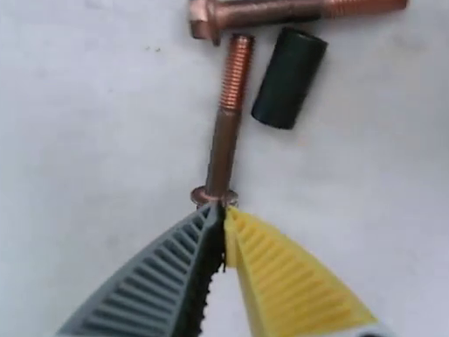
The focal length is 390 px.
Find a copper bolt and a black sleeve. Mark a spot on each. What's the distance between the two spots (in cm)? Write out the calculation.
Copper bolt: at (224, 118), depth ≈ 17.3 cm
Black sleeve: at (290, 77), depth ≈ 16.1 cm
Difference in the image plane ≈ 3.2 cm
Depth difference = 17.3 - 16.1 = 1.2 cm
Total distance = sqrt(difference in the image plane^2 + depth difference^2) = sqrt(3.2^2 + 1.2^2) = 3.4 cm
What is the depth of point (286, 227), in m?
0.19
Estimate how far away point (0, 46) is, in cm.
18.2
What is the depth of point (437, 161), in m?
0.17
